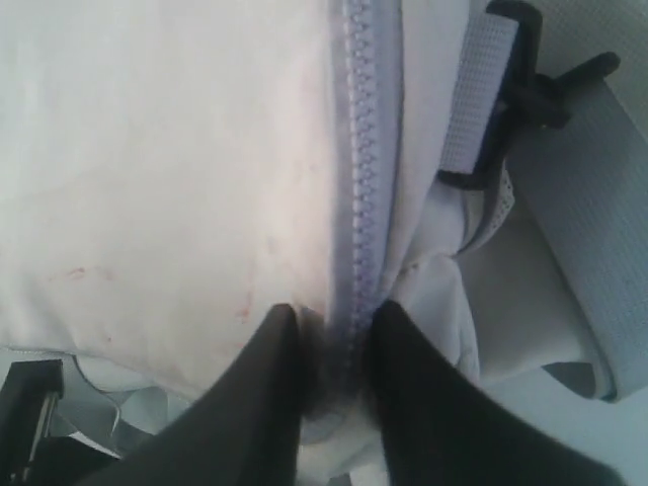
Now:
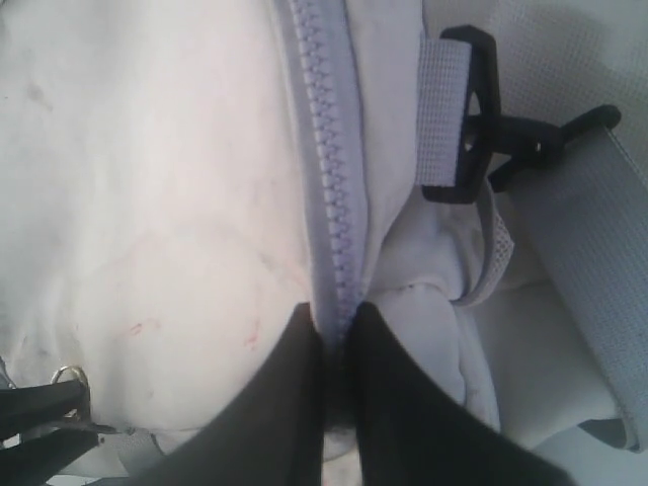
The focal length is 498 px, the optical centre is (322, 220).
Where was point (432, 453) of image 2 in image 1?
on the gripper
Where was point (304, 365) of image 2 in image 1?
on the gripper
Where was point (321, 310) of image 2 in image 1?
moved
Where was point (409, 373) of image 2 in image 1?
on the gripper
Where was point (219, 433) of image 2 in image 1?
on the gripper
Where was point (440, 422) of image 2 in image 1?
on the gripper
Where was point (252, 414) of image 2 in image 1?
on the gripper
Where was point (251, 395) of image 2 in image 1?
on the gripper
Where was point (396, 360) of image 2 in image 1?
on the gripper
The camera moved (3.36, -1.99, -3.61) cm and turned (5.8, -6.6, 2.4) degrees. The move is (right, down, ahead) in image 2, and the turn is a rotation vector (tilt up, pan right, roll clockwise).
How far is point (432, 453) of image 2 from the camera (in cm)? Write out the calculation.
Match in image 1: it moves with the camera, so can't triangulate
Depth: about 6.3 cm
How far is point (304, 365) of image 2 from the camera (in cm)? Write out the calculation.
Match in image 1: it moves with the camera, so can't triangulate
Depth: about 8.9 cm
